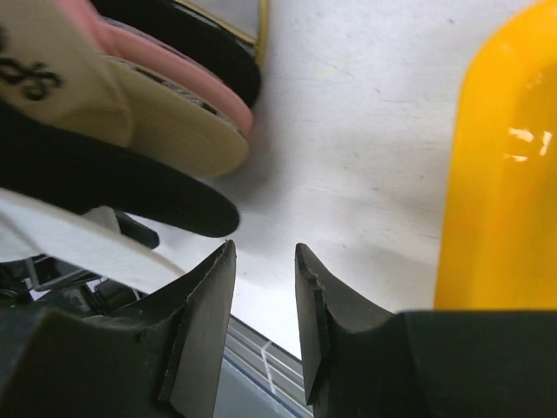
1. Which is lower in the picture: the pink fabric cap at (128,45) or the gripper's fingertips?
the gripper's fingertips
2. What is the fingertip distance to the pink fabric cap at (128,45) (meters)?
0.093 meters
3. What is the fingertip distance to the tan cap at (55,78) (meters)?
0.096 meters
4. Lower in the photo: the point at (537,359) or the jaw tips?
the point at (537,359)
